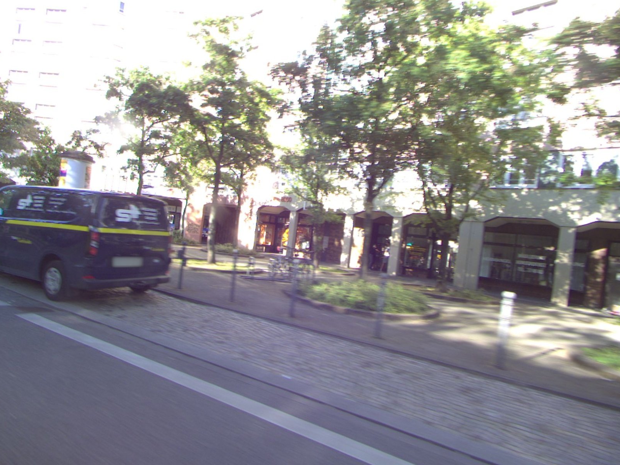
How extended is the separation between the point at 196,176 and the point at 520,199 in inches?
674

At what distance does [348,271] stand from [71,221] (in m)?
16.7

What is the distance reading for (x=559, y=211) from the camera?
1670 centimetres

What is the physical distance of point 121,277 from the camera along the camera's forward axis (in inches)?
255

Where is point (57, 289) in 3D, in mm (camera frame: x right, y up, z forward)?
(-4266, -928, 6205)

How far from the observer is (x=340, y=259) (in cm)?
2631

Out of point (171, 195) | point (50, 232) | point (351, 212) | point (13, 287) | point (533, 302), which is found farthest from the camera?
point (171, 195)

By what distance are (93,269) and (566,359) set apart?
26.7ft

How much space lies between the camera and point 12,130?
18884 mm

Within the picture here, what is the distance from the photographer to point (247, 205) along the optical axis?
95.2 ft

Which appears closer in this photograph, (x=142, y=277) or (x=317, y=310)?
(x=142, y=277)

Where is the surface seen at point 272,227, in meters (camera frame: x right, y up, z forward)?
(-3.10, 0.40, 31.57)

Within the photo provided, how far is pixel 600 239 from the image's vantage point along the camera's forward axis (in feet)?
58.3

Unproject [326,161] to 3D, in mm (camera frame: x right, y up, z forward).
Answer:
(410, 1725, 9707)

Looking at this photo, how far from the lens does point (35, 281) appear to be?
6.56 meters

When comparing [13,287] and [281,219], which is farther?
[281,219]

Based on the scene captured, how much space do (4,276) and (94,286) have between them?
3667 mm

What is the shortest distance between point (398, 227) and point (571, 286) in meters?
8.26

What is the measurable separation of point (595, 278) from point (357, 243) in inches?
490

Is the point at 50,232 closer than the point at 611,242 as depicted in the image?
Yes

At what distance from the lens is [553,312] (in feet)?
46.0

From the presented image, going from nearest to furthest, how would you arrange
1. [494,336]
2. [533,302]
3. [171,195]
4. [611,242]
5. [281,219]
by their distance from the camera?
[494,336]
[533,302]
[611,242]
[171,195]
[281,219]

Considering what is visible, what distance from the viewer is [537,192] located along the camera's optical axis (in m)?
17.3
